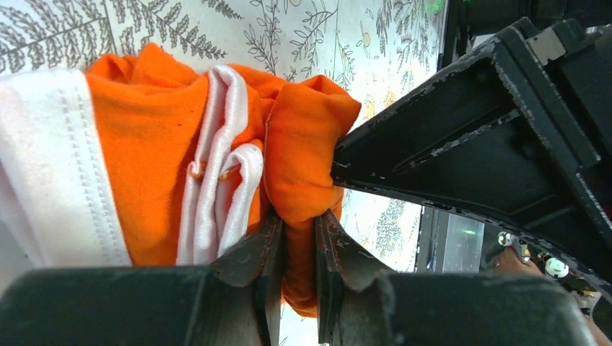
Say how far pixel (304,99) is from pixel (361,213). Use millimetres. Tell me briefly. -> ~137 mm
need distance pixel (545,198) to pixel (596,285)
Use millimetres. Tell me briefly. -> Approximately 33 mm.
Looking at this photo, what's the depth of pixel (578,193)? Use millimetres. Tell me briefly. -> I'd estimate 98 mm.
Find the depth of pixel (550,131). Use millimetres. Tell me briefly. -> The depth is 96 mm.
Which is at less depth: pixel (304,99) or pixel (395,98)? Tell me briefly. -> The nearer one is pixel (304,99).
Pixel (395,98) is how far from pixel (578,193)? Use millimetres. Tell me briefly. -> Around 179 mm, point to point.
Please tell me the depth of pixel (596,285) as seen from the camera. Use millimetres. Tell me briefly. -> The depth is 107 mm.
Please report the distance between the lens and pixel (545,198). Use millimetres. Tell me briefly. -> It's roughly 111 mm from the lens.
